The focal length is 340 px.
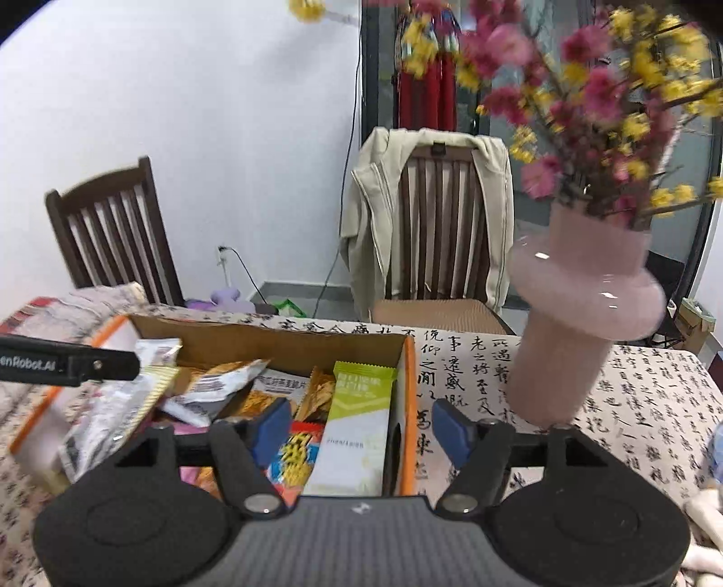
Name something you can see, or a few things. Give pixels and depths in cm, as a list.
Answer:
- green-and-white nut bar packet (357, 429): 22.5 cm
- calligraphy tablecloth (633, 407): 28.9 cm
- pink vase (583, 325): 20.5 cm

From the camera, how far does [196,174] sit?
113.6 centimetres

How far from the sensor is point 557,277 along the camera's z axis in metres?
0.214

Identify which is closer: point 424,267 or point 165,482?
point 165,482

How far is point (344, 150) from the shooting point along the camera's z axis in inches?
56.83

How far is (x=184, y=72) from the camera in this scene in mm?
866

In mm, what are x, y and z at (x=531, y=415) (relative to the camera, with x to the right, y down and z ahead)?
(161, 85, 285)

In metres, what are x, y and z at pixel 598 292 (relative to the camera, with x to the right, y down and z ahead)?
(0.167, -0.024, 0.195)

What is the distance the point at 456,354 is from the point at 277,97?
153.3 cm

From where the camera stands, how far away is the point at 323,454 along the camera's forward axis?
0.205 meters

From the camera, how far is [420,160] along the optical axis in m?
0.911

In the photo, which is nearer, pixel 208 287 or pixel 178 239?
pixel 178 239

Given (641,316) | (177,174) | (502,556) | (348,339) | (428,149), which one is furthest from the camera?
(177,174)

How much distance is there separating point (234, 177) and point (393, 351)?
148.8 cm

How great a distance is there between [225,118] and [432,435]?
1.571 m

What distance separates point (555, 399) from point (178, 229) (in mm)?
1279

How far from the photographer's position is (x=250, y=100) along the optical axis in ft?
4.203

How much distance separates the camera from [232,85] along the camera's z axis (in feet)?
3.942
